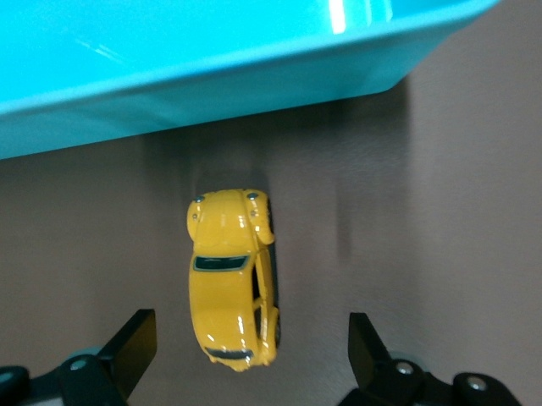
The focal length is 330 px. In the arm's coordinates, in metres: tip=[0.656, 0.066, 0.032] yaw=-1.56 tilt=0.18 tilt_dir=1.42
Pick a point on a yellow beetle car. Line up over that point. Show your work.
Yellow beetle car: at (232, 275)
Going straight down, the gripper lands at: (257, 323)
Offset right in the picture ≈ -0.011 m
Offset up in the picture ≈ 0.027 m
Picture right, in the arm's axes = (cos(yaw), sin(yaw)) = (cos(-1.56), sin(-1.56)) = (0.011, -1.000)
Picture up, in the arm's axes = (-sin(yaw), cos(yaw)) = (1.000, 0.011)
Move = offset right × picture right + offset up × picture up = -0.011 × (0.011, -1.000) + 0.027 × (1.000, 0.011) = (0.027, 0.011) m
Target = tip + move = (0.656, 0.066) + (0.027, 0.011) = (0.683, 0.077) m
Distance to move = √(0.027² + 0.011²) = 0.029 m
Lined up already (within 0.02 m)? 0.029 ≥ 0.02, so no
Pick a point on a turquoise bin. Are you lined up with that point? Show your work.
Turquoise bin: at (95, 71)
Going straight down, the gripper lands at: (257, 323)
Offset right in the picture ≈ -0.108 m
Offset up in the picture ≈ 0.148 m
Picture right, in the arm's axes = (cos(yaw), sin(yaw)) = (cos(-1.56), sin(-1.56)) = (0.011, -1.000)
Picture up, in the arm's axes = (-sin(yaw), cos(yaw)) = (1.000, 0.011)
Move = offset right × picture right + offset up × picture up = -0.108 × (0.011, -1.000) + 0.148 × (1.000, 0.011) = (0.147, 0.110) m
Target = tip + move = (0.656, 0.066) + (0.147, 0.110) = (0.803, 0.176) m
Distance to move = √(0.147² + 0.110²) = 0.184 m
Lined up (within 0.02 m)? 0.184 ≥ 0.02, so no
